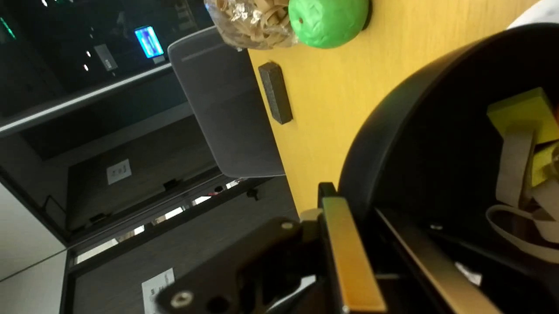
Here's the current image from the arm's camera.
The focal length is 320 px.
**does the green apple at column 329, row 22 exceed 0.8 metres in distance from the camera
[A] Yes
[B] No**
[B] No

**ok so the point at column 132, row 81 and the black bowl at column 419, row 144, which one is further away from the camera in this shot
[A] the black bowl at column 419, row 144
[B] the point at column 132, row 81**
[B] the point at column 132, row 81

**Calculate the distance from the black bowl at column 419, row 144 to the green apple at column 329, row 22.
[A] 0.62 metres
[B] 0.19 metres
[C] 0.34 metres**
[B] 0.19 metres

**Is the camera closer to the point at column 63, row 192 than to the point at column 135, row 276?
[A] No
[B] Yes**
[A] No

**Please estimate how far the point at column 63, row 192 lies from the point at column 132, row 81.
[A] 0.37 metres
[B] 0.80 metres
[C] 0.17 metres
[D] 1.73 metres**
[D] 1.73 metres

